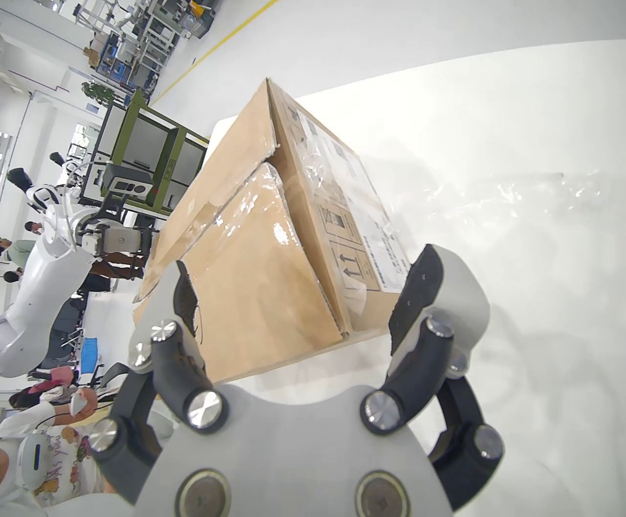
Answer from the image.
farther one between the spot at [167, 426] and the spot at [411, 88]: the spot at [167, 426]
the spot at [460, 180] distance from lens: 23.1 cm
the spot at [466, 45] z-depth: 81.6 cm
the spot at [204, 36] or the spot at [453, 334] in front: the spot at [453, 334]
